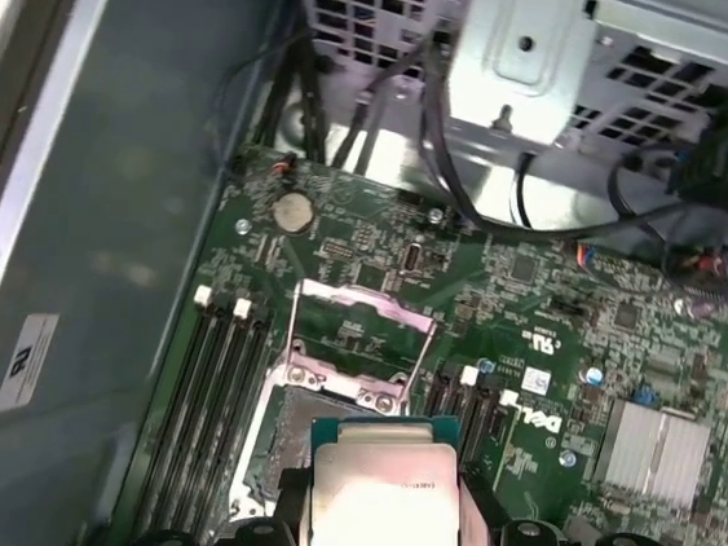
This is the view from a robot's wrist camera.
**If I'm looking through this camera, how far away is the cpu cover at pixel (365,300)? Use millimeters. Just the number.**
266

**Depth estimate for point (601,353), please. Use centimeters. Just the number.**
26.4

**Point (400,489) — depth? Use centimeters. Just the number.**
14.8

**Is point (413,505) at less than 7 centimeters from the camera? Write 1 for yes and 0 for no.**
0

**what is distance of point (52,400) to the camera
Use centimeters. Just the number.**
17.4

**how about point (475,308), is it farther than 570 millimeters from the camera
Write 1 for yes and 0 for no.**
0

